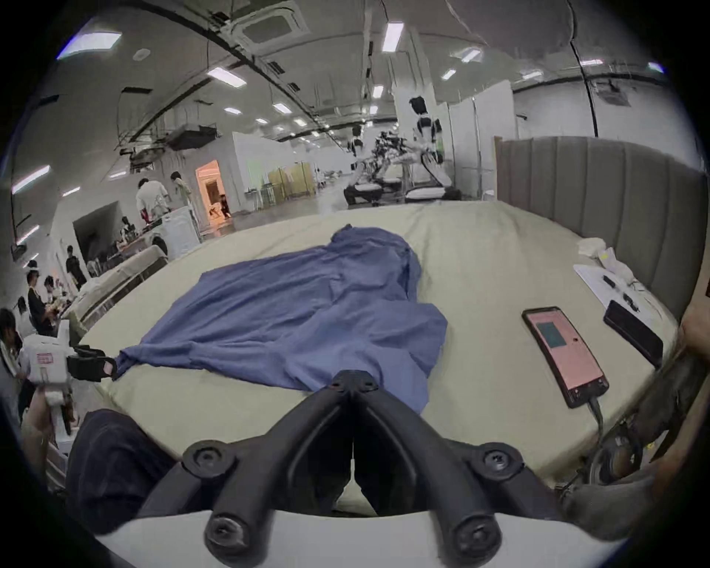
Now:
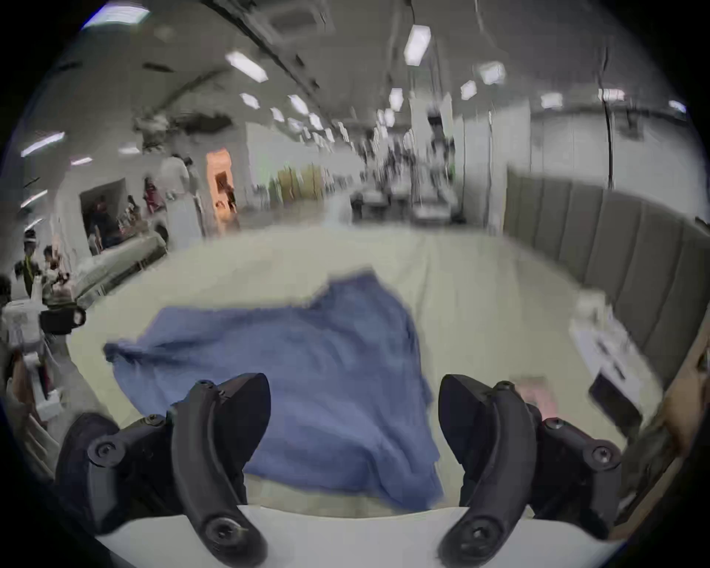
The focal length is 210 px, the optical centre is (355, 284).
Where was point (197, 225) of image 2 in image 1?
[194, 233]
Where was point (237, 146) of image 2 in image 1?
[225, 156]
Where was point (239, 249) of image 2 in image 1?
[239, 243]
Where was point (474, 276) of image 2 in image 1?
[473, 234]
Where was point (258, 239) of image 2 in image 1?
[256, 233]
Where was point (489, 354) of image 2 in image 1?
[499, 291]
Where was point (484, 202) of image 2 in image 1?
[477, 179]
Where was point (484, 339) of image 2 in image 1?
[491, 280]
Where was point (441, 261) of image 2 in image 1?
[439, 227]
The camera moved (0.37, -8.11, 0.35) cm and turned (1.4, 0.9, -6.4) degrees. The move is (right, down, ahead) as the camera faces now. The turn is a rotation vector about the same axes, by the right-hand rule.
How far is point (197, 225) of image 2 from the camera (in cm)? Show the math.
Match in image 1: (194, 233)
Lens distortion: too large to triangulate
Depth ≈ 241.5 cm
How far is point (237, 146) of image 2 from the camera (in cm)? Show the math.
Match in image 1: (225, 156)
Lens distortion: too large to triangulate
Depth ≈ 550.8 cm
